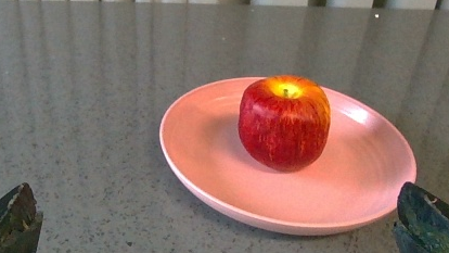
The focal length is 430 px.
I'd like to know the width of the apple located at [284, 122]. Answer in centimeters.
approx. 6.6 cm
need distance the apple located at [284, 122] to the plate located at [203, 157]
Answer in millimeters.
approx. 79 mm
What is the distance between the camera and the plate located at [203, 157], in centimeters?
approx. 35.2 cm
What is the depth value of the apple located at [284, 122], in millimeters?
approx. 302 mm
